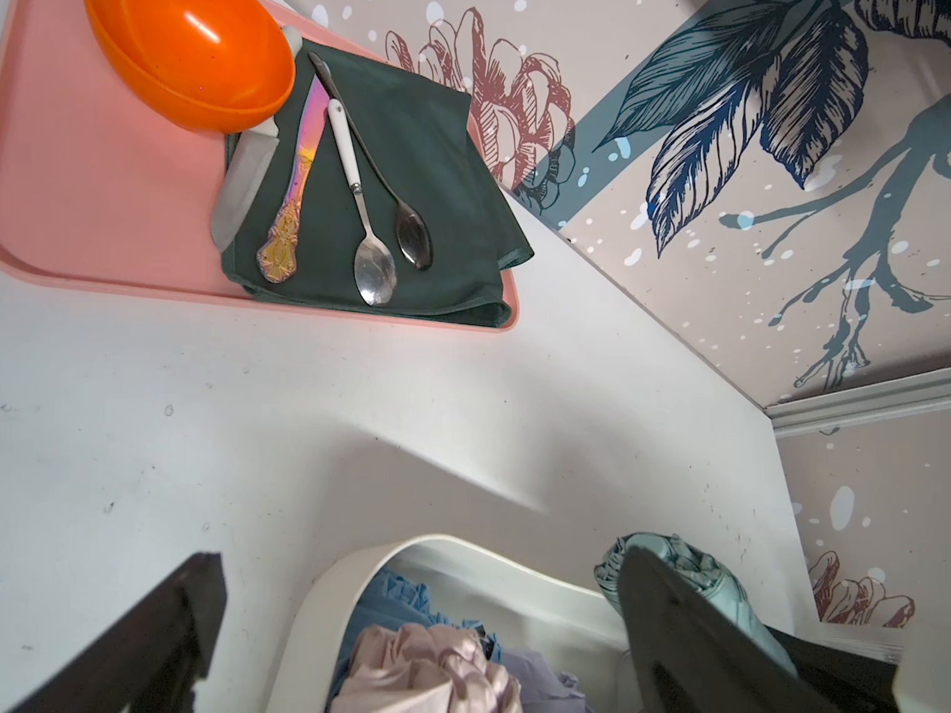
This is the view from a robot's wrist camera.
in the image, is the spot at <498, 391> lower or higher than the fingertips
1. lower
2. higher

2.

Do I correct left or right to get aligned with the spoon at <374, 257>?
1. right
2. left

2.

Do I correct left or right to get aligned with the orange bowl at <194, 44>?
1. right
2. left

2.

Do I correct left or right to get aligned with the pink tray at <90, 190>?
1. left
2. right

1.

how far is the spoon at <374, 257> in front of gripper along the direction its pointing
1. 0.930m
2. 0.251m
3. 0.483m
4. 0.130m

2.

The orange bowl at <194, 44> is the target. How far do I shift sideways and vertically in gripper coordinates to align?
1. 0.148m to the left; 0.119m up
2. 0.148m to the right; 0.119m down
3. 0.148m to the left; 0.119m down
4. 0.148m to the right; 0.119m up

1.

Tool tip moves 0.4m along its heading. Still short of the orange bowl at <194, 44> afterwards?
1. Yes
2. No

2.

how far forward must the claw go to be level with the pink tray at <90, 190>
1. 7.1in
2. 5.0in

1.

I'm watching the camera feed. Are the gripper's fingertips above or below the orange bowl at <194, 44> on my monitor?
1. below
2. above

1.

